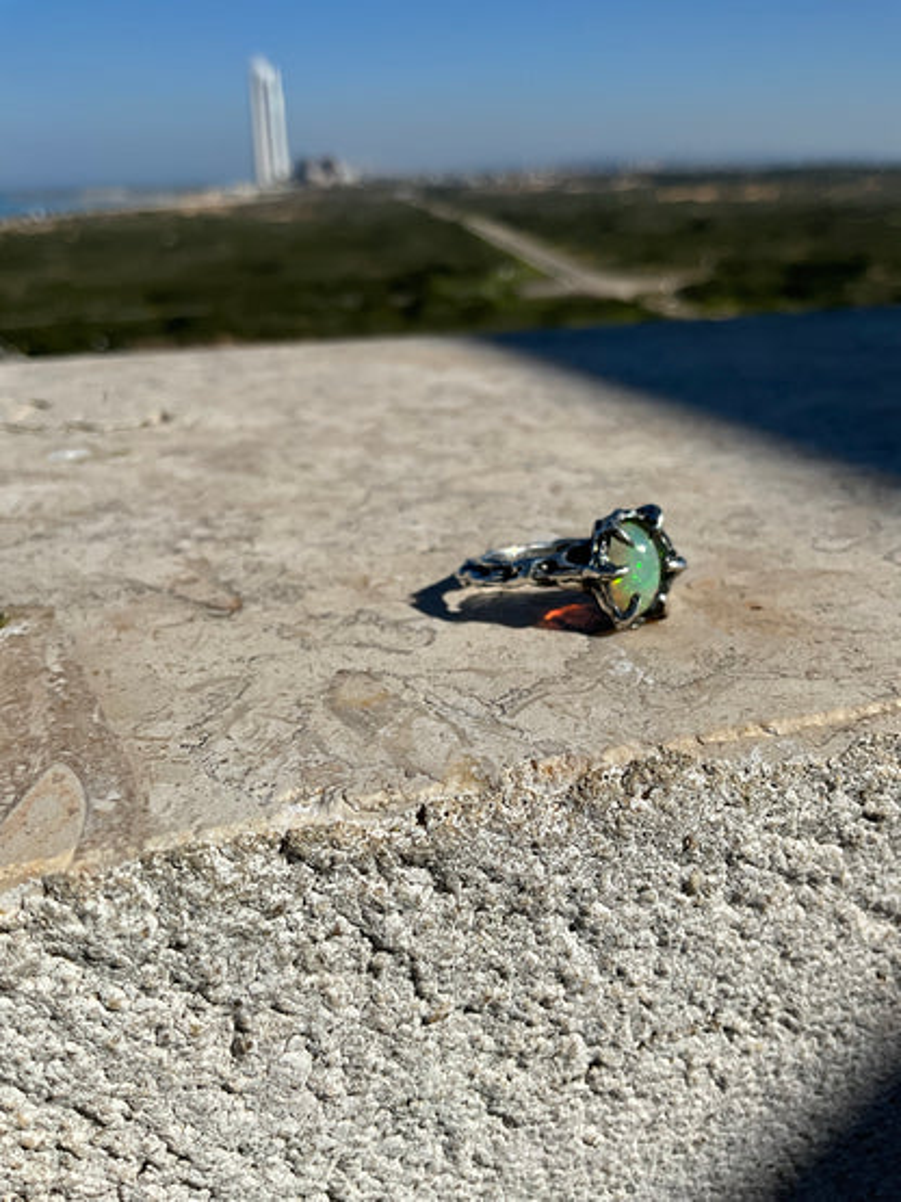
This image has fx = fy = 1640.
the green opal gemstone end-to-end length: 1.0 centimeters
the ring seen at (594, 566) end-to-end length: 2.5 centimeters
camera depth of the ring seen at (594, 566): 17.6 centimeters
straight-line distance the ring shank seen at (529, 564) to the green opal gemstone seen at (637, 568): 1.2 centimeters
